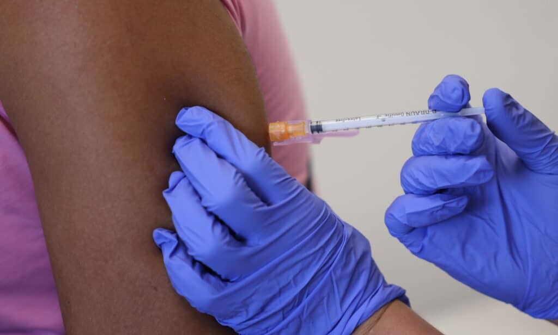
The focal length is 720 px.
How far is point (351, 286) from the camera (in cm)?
36.1
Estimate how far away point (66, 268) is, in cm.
31.5
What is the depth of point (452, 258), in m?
0.398
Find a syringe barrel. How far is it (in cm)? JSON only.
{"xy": [388, 119], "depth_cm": 37.1}
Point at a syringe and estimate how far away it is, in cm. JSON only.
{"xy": [352, 125], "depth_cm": 36.6}
